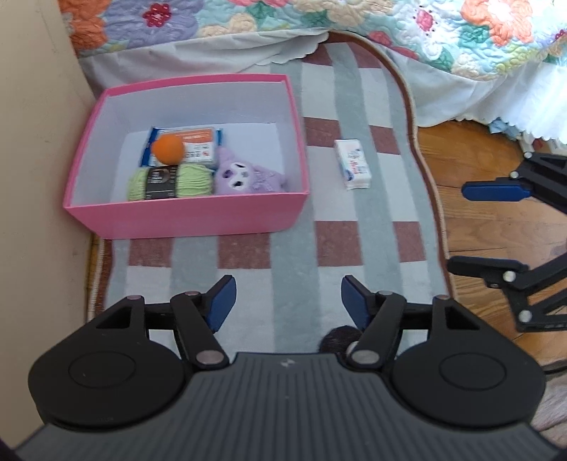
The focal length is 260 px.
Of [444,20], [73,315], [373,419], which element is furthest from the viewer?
[444,20]

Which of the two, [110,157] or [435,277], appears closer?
[110,157]

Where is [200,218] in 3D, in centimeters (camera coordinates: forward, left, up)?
(29.5, 9.8, 0.1)

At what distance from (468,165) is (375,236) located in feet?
1.154

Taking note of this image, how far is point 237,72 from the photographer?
1.474ft

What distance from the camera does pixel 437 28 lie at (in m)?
0.325

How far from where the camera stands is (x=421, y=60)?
383mm

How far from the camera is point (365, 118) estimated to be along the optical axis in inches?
19.25

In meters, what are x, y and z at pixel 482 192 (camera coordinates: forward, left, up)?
(0.163, -0.153, 0.020)

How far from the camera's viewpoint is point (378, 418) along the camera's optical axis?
1.46 inches

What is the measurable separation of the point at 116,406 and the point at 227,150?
0.363m

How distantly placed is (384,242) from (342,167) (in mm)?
135

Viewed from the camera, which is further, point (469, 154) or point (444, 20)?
point (469, 154)

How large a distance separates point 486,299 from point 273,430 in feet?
1.746

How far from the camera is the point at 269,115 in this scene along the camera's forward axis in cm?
42.4

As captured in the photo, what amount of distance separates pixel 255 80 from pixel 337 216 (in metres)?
0.237

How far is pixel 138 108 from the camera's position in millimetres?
352

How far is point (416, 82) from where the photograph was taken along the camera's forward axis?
1.416 feet

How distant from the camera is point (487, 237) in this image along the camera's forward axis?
1.443ft

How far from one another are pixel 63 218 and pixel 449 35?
0.677m

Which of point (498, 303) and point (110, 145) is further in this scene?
point (498, 303)

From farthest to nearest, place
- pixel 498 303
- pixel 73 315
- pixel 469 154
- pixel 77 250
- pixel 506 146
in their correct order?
pixel 506 146
pixel 469 154
pixel 498 303
pixel 77 250
pixel 73 315

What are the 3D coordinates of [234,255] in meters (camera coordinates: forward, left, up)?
(0.348, 0.068, -0.049)
